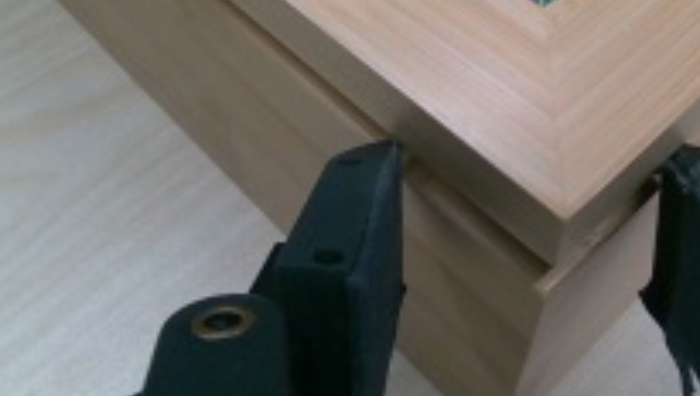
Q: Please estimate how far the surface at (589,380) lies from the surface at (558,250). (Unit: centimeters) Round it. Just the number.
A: 10
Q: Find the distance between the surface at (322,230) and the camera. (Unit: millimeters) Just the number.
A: 77
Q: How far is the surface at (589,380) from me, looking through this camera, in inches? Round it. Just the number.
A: 6
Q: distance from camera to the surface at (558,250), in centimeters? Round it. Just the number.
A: 8
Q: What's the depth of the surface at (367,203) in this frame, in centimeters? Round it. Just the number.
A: 8
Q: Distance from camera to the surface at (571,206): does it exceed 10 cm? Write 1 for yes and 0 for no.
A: 0
